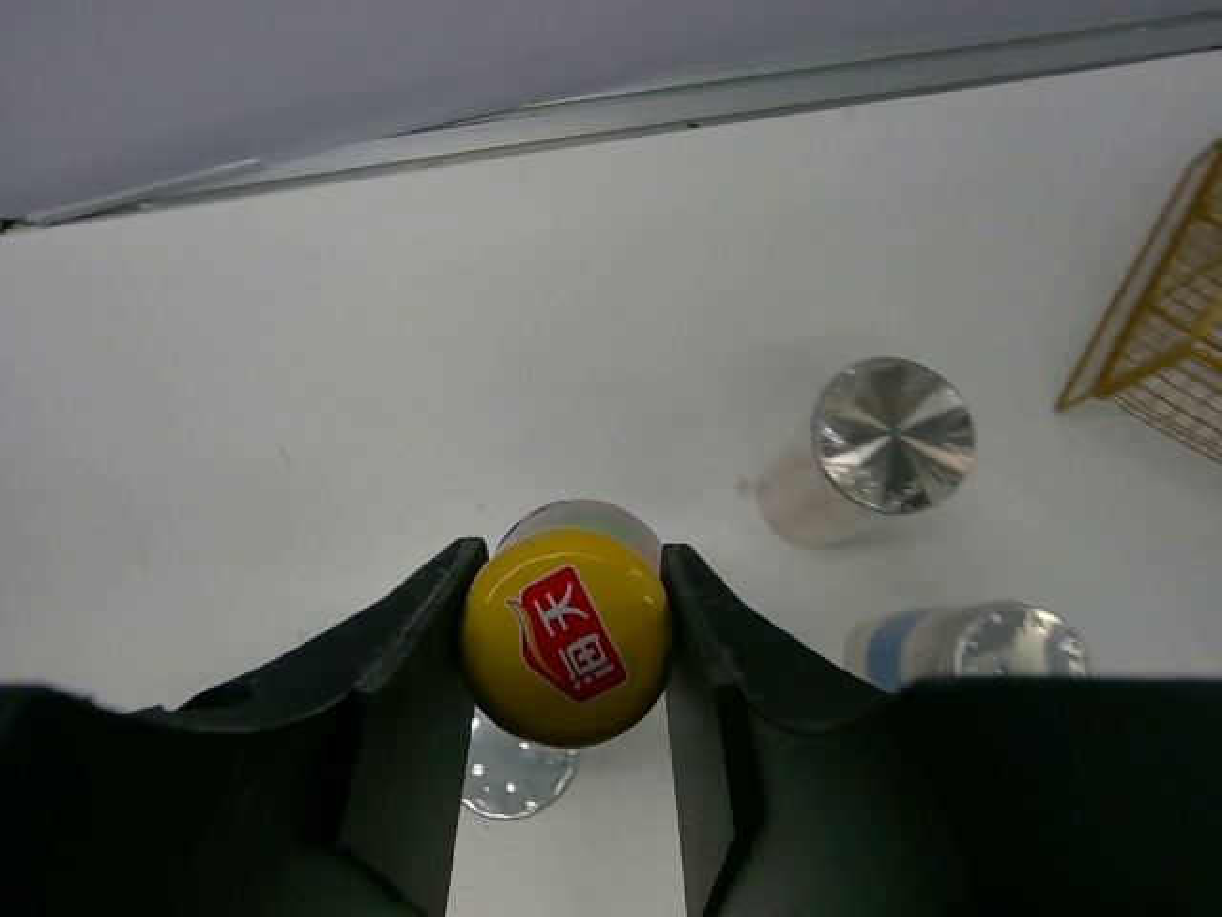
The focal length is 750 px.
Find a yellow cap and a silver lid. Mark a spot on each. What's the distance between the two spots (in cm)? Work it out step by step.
Yellow cap: at (566, 621), depth: about 10.7 cm
Silver lid: at (892, 434), depth: about 31.3 cm
Gap in the image plane: about 13.2 cm
Depth gap = 31.3 - 10.7 = 20.6 cm
Distance = sqrt(gap in the image plane^2 + depth gap^2) = sqrt(13.2^2 + 20.6^2) = 24.5 cm
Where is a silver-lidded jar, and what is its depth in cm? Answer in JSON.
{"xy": [995, 639], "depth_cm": 29.7}
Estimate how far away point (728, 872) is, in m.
0.074
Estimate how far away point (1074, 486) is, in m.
0.457
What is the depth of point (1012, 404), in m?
0.469
